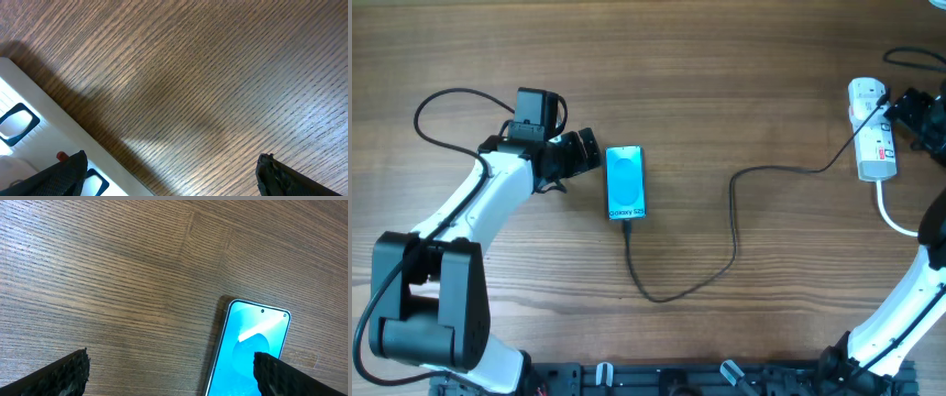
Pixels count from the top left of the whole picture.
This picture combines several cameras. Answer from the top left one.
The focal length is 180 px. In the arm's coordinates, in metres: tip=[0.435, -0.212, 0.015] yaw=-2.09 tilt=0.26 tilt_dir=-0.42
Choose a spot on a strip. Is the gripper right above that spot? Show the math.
Strip: pixel (32, 135)
Where the gripper would land: (173, 144)
Gap right in the picture ≈ -0.077 m
Gap up in the picture ≈ 0.012 m
Picture right, in the arm's axes = (cos(yaw), sin(yaw)) = (cos(-2.09), sin(-2.09)) = (-0.496, -0.868)
Picture up, in the arm's axes = (-sin(yaw), cos(yaw)) = (0.868, -0.496)
Move = gap right × picture right + gap up × picture up = -0.077 × (-0.496, -0.868) + 0.012 × (0.868, -0.496) = (0.049, 0.061) m
New position = tip + move = (0.435, -0.212) + (0.049, 0.061) = (0.484, -0.151) m
Distance to move = √(0.049² + 0.061²) = 0.078 m
Lined up (within 0.02 m)? 0.078 ≥ 0.02, so no
